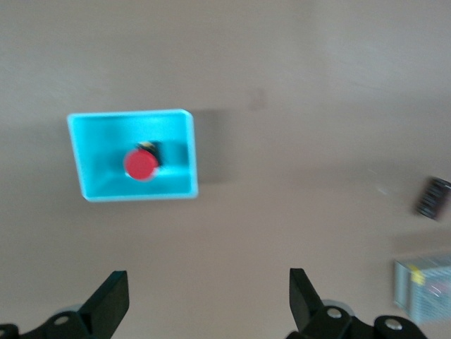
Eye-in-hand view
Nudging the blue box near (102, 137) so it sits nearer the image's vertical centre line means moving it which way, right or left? Right
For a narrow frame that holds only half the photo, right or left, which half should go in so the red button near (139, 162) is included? Left
